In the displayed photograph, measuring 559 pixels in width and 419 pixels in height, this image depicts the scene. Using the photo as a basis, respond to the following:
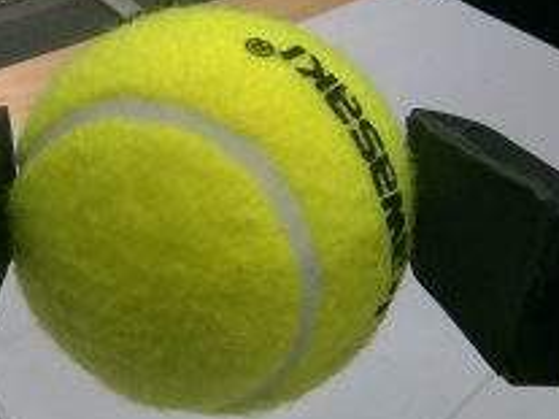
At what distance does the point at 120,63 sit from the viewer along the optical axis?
8.9 cm

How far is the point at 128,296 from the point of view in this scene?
8.5 cm

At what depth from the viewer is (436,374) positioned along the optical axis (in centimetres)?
30.9

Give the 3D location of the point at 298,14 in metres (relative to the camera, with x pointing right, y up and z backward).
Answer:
(0.017, 0.196, -0.598)

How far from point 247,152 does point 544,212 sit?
39 mm

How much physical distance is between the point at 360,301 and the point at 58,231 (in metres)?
0.048

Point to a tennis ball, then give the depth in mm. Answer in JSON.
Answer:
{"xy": [206, 212], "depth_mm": 82}

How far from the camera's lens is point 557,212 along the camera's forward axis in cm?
8.2

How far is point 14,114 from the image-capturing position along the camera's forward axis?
0.409 metres

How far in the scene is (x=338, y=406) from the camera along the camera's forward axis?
28.1 cm

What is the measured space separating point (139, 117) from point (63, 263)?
0.086ft

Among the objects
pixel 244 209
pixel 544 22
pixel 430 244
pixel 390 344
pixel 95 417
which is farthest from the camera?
pixel 544 22

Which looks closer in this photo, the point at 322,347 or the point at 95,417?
the point at 322,347

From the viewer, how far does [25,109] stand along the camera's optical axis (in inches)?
16.42

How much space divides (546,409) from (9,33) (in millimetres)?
1738

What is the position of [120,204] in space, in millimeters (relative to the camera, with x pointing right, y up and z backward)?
(-23, 1, -83)

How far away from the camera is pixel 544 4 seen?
111.4 centimetres

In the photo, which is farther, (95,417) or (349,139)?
(95,417)
